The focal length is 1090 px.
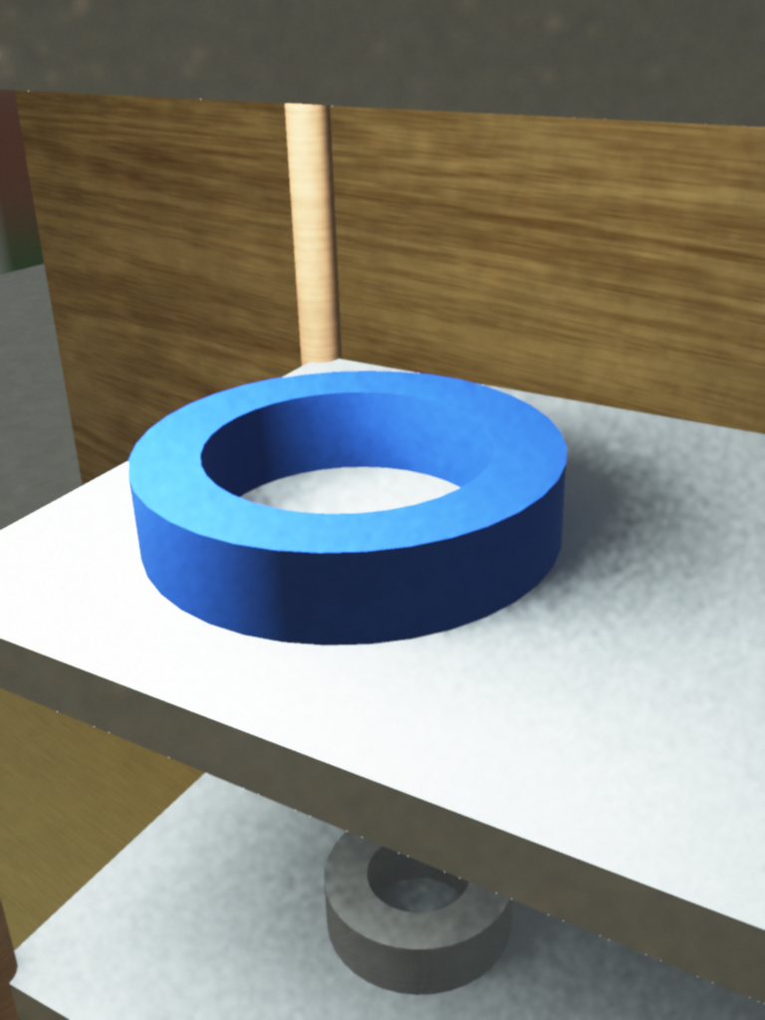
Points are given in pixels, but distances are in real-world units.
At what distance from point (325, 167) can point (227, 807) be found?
0.229 meters

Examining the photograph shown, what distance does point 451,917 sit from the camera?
0.322 metres

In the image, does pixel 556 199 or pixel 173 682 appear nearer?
pixel 173 682

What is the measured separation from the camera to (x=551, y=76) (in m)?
0.134

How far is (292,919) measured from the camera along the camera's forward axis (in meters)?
0.347

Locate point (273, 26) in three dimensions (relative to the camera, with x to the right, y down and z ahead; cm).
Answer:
(-1.5, -6.7, 15.0)

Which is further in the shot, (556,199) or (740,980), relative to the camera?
(556,199)

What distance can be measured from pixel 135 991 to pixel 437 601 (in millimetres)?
170

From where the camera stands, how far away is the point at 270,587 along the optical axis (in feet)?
0.786

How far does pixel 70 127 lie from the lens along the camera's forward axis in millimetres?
1199

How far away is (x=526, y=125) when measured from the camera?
818 mm

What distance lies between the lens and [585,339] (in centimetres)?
85.3

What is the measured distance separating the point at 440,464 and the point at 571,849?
0.148 m

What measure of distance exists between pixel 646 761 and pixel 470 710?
3.6 cm

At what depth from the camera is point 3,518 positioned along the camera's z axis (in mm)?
2776

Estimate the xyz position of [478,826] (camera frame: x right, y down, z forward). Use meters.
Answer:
(0.017, 0.056, 0.195)

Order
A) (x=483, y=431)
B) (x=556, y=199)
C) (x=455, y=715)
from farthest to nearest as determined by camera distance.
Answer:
(x=556, y=199) > (x=483, y=431) > (x=455, y=715)

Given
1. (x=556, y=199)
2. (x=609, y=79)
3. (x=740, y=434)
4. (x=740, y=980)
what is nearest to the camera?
(x=609, y=79)

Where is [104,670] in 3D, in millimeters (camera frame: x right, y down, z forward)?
(-61, 35, 238)

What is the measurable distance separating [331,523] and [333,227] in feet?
0.592

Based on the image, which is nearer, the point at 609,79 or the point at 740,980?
the point at 609,79

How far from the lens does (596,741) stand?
0.213 meters

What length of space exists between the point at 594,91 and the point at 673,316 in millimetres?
694
